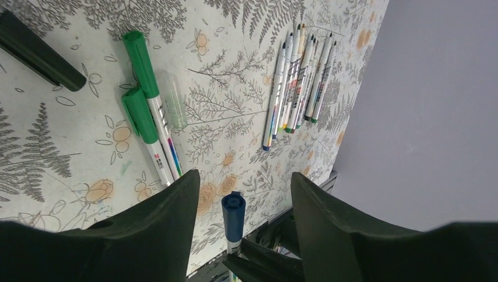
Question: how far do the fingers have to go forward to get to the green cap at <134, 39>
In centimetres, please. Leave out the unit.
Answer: 6.2

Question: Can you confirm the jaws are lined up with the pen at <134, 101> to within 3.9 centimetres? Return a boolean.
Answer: false

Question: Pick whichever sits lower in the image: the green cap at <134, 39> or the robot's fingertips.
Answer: the robot's fingertips

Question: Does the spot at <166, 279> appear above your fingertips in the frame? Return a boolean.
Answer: false

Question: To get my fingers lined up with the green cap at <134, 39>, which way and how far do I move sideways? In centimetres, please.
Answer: left 6.7

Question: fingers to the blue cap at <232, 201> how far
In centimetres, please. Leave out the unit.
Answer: 2.3

